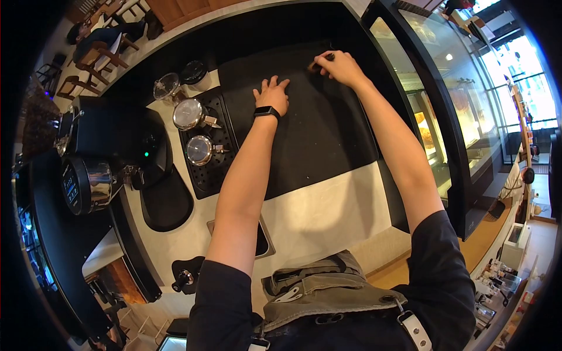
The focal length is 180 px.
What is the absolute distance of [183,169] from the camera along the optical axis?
1.599ft

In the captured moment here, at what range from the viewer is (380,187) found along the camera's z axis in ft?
1.75

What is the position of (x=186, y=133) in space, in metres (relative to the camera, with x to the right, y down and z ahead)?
(-0.325, -0.138, 0.498)

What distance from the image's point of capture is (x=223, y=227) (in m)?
0.26

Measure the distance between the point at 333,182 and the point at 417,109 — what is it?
1.344 ft

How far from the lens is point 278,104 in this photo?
409 mm

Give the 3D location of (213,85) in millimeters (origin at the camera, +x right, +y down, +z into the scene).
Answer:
(-238, -293, 486)

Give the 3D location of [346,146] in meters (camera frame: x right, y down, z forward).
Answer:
(0.175, -0.091, 0.518)

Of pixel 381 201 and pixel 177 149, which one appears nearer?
pixel 177 149

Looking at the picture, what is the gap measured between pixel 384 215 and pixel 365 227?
81 mm

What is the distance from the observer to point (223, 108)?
0.49m

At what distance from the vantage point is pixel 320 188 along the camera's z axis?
52.4 centimetres

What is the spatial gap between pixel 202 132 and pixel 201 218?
265 millimetres

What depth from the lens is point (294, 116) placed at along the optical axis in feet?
1.67

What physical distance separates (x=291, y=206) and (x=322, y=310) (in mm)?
349

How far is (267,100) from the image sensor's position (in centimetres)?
41.6

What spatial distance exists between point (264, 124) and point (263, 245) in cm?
34.8

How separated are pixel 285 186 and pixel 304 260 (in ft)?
0.80

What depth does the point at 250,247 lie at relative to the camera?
269mm
